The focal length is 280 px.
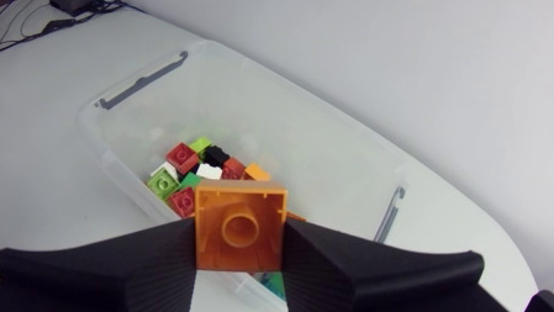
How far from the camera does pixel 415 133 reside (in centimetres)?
50.6

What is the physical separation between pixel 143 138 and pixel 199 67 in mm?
110

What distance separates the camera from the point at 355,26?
1.445 ft

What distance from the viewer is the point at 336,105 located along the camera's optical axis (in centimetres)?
57.3

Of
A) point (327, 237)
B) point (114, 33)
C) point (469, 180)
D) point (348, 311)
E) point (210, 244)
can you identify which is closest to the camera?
point (348, 311)

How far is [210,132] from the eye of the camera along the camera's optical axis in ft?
1.281

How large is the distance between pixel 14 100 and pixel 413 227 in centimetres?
82.9

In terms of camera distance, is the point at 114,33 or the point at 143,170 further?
the point at 114,33

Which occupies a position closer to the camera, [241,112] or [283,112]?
[283,112]

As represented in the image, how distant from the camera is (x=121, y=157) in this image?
28.4 centimetres

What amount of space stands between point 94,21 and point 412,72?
2.675 feet

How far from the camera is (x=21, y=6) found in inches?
25.59

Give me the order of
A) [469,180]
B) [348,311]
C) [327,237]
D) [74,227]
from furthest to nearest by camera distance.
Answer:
[469,180] > [74,227] > [327,237] > [348,311]

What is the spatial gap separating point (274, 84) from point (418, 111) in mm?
325

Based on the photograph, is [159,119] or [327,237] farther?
[159,119]

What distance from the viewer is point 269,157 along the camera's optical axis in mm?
355

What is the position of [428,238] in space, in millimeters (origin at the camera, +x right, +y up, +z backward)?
(263, -141, -418)

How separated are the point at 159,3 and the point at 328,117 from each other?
2.072 ft

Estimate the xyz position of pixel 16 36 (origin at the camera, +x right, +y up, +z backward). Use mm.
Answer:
(-802, 379, -530)

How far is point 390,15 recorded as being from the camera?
392 mm

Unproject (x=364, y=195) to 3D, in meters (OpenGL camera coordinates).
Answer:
(0.097, -0.043, -0.298)

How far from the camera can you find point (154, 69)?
274mm

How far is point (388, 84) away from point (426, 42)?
0.113 meters
